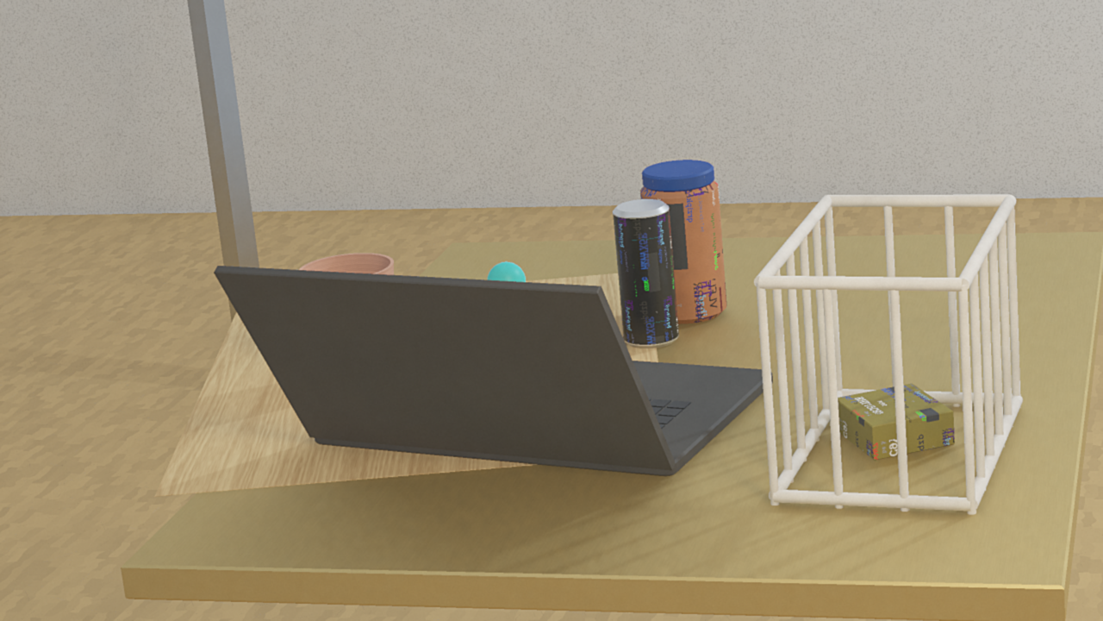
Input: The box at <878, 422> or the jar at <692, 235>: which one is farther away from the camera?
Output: The jar.
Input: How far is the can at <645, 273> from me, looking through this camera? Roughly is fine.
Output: 2.2 m.
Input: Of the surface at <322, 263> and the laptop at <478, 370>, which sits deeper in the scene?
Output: The surface at <322, 263>.
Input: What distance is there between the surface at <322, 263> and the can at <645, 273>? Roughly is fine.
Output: 0.3 m.
